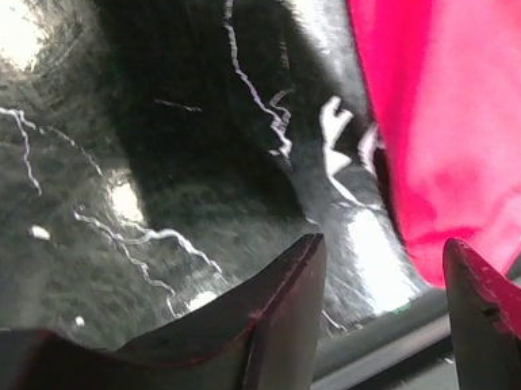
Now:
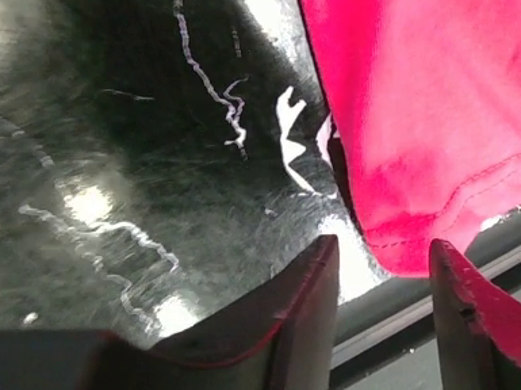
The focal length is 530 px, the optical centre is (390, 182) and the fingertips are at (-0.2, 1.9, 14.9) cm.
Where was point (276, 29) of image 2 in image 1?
[325, 40]
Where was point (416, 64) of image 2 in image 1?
[464, 75]
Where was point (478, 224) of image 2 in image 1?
out of view
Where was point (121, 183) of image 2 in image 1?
[167, 192]
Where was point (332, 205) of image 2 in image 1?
[375, 215]
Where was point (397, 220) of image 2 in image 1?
[440, 232]
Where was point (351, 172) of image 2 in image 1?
[394, 183]
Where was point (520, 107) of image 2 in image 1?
out of view
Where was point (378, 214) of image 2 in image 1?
[420, 225]
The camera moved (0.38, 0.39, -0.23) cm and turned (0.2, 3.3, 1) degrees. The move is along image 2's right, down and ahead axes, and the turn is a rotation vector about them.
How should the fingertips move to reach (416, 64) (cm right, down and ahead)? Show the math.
Match in image 1: (464, 75)
Lens distortion: small
Without the rotation = (464, 75) rotated by (-0.2, -3.3, -1) degrees = (431, 77)
Disparity in x = 431 - 416 = 15 px
Pixels from centre = 431 - 390 = 41 px
Depth = (focal length * move right - pixels from centre * move ahead) / disparity = (530 * 0.38 - 41 * (-0.23)) / 15 = (201.4 - (-9.43)) / 15 = 210.83 / 15 = 14.1 cm
Right of the camera = (x - centre x) * depth / focal length = (416 - 390) * 14.1 / 530 = 0.7 cm
Down from the camera = (y - centre y) * depth / focal length = (64 - 182) * 14.1 / 530 = -3.1 cm
From the fingertips = (right, down, depth) - fingertips = (0.7, -3.1, 14.1) - (-0.2, 1.9, 14.9) = (0.9, -5.0, -0.8) cm
If I closed now, would that point be between the fingertips? no
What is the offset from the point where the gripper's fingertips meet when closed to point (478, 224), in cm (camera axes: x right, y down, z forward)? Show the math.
Match in image 1: out of view, so can't triangulate
Depth by eye: about 18.2 cm
Right of the camera = (x - centre x) * depth / focal length = (478 - 390) * 18.2 / 530 = 3.0 cm
Down from the camera = (y - centre y) * depth / focal length = (224 - 182) * 18.2 / 530 = 1.4 cm
From the fingertips = (right, down, depth) - fingertips = (3.0, 1.4, 18.2) - (-0.2, 1.9, 14.9) = (3.2, -0.5, 3.3) cm
If I closed now, would that point be between the fingertips? no
